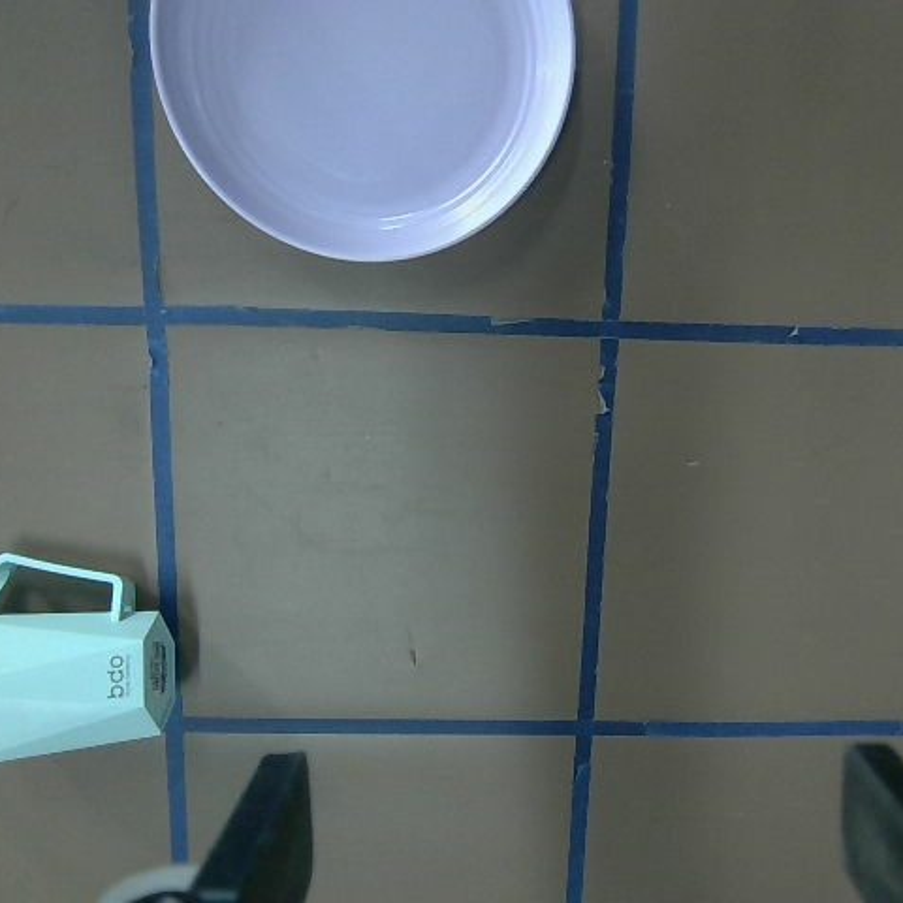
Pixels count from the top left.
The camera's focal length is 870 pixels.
(1) In this wrist-cam shot, should you move up or down to point straight at the plate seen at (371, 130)?
Solution: Up
(2) what sideways move puts the gripper in line with the plate? I need it in mm.
Solution: 82 mm to the left
(3) Compute the depth of the plate in camera coordinates. I need it in mm.
Solution: 442 mm
